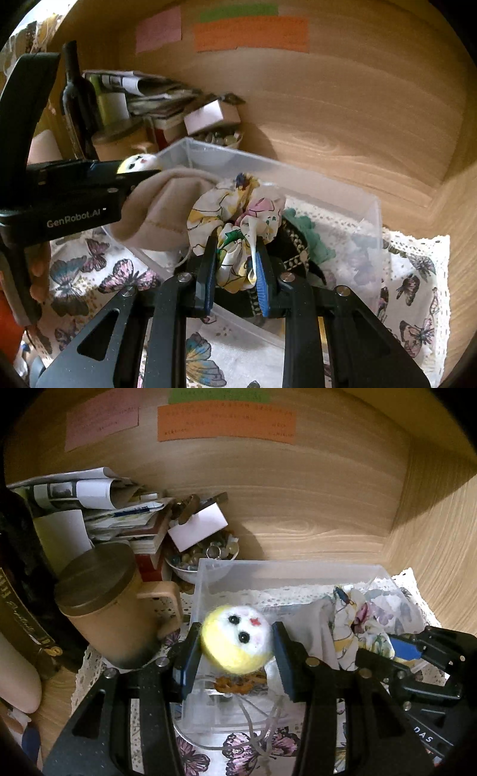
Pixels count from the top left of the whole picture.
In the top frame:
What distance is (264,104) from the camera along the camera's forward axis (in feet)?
0.927

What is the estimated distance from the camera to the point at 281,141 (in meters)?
0.310

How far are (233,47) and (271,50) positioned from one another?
0.066 m

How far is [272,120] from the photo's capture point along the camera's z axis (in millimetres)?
295

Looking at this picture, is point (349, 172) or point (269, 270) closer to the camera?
point (269, 270)

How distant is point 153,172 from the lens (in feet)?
0.442

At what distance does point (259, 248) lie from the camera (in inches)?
3.85

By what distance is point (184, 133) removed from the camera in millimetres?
305

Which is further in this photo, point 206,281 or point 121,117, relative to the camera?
point 121,117

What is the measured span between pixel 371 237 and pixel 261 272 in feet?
0.373

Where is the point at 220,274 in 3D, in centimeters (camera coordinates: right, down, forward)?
(-0.8, 4.5, 10.2)

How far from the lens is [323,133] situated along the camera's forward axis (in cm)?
26.7

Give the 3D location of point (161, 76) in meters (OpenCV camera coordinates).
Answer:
(-0.126, -0.211, 0.253)

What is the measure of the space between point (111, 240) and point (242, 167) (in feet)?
0.645

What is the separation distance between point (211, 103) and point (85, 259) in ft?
0.938

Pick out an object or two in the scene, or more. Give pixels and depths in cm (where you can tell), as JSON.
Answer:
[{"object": "ball", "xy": [136, 162], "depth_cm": 14.9}, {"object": "beige cloth", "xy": [161, 205], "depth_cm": 11.9}, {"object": "floral fabric scrunchie", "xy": [235, 215], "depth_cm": 11.8}, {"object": "butterfly-print cloth", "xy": [417, 283]}, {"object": "black patterned band", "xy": [295, 254]}, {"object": "dark wine bottle", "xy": [77, 98]}]

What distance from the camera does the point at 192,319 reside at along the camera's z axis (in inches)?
5.42

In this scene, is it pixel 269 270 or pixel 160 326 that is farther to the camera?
pixel 269 270
